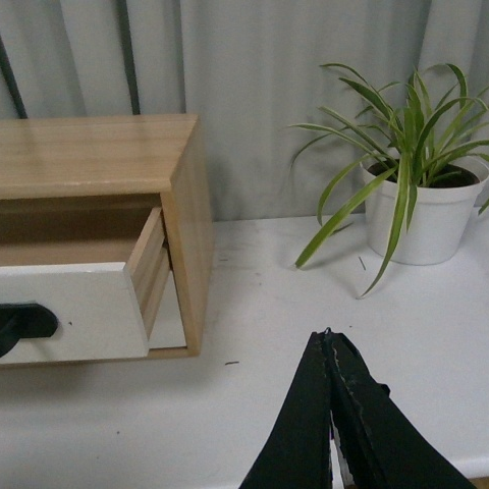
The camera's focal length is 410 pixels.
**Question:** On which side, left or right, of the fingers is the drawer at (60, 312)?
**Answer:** Left

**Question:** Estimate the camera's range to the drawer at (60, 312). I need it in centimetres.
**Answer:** 26.3 centimeters

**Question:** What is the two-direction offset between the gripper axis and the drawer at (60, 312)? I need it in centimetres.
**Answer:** 14.8 centimeters left; 9.8 centimeters down

